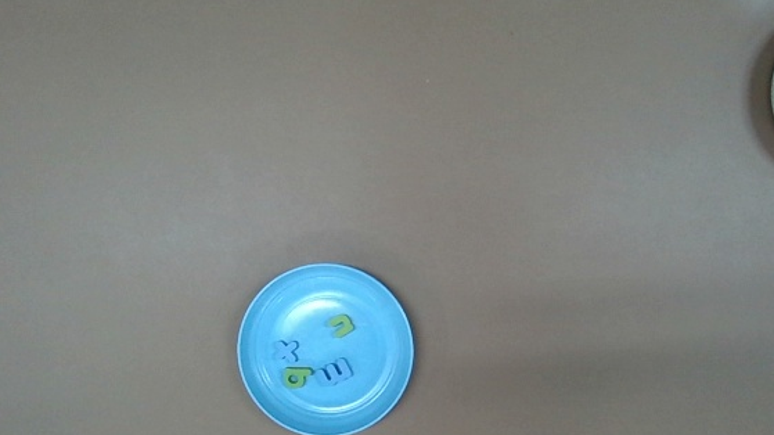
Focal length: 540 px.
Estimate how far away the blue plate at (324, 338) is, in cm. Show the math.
True size ≈ 20.0 cm
Edge pixels: (237, 351), (413, 351)
Apparent size = 413 − 237 = 176 px
Depth = focal length × true size / apparent size = 540 × 20.0 / 176 = 61.4 cm
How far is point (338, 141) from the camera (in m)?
0.620
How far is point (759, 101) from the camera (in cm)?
62.5
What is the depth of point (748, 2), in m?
0.618
